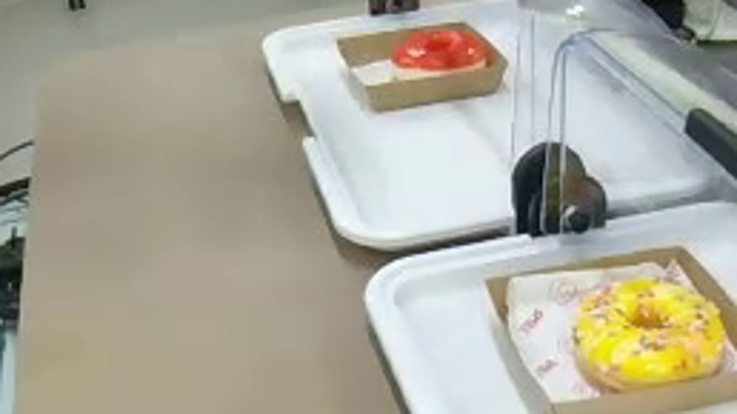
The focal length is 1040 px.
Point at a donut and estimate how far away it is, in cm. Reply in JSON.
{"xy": [647, 332], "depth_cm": 60.1}
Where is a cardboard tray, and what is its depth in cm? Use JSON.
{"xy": [367, 47], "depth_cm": 104.3}
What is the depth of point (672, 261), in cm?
66.5
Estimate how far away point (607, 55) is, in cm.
58.3
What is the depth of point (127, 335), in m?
0.71
